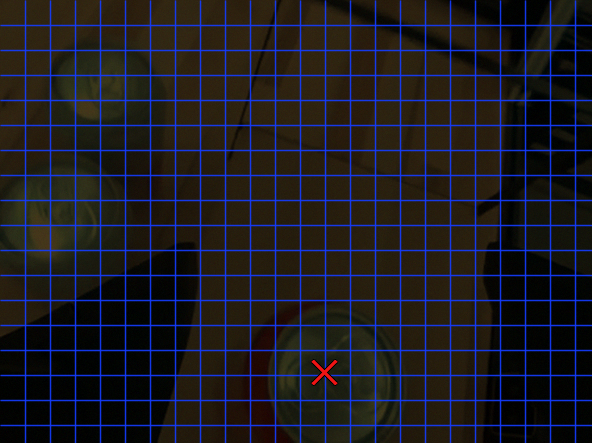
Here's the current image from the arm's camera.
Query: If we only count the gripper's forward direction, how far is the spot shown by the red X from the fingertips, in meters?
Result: Approx. 0.061 m
